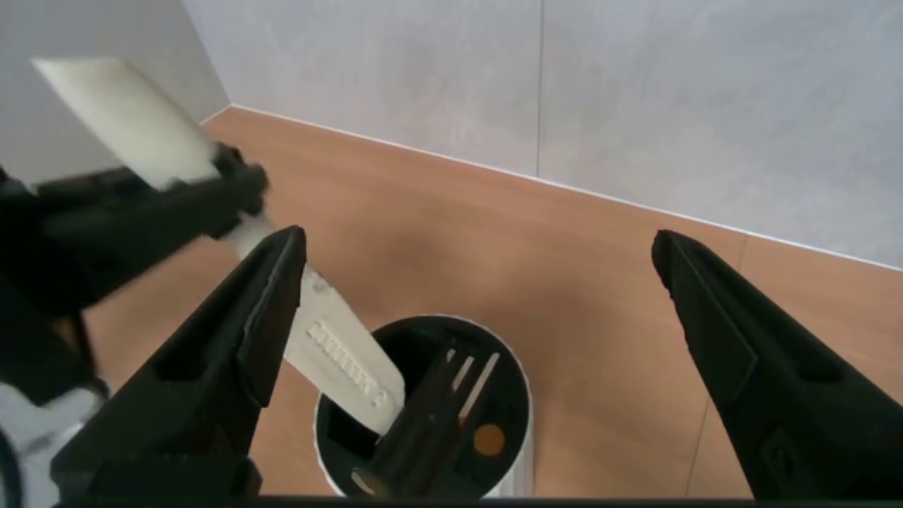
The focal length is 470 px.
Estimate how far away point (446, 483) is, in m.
0.293
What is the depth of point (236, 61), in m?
1.004
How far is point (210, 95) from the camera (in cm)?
106.9
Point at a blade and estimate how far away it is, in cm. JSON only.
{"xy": [333, 352], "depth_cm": 26.6}
